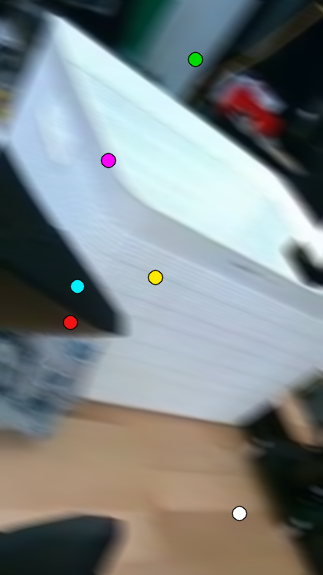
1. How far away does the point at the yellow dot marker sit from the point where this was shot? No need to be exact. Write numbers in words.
Forty-two centimetres
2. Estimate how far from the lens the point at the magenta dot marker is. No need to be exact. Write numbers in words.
Thirty-eight centimetres
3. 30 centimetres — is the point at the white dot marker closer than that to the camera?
No
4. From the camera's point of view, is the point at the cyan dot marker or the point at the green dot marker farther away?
The point at the green dot marker
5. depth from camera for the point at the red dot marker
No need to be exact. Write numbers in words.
Nine centimetres
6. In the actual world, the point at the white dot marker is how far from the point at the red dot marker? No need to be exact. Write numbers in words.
Fifty-four centimetres
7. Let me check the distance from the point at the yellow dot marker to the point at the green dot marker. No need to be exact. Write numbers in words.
Three hundred sixty-eight centimetres
